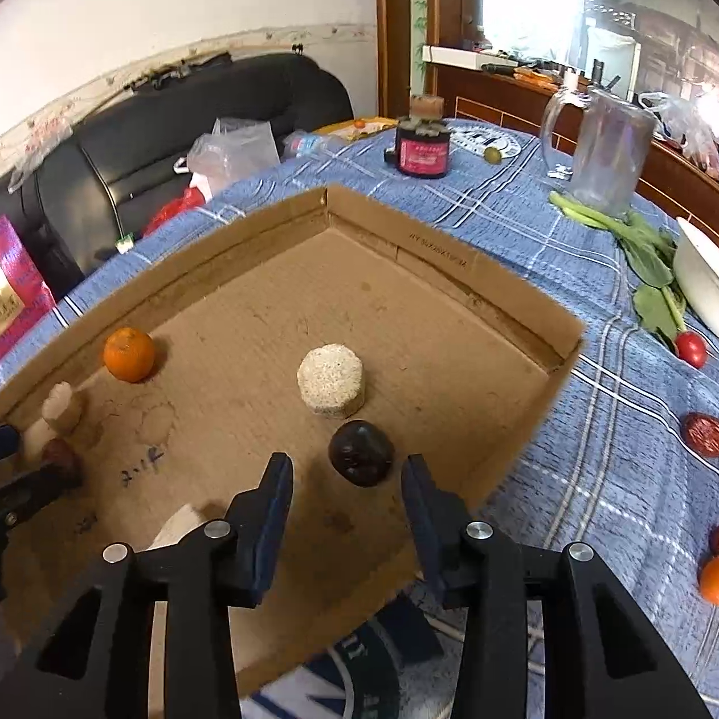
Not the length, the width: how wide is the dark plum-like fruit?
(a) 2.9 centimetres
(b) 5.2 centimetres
(a)
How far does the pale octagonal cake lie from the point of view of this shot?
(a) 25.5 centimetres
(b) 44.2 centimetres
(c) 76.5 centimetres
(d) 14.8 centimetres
(d)
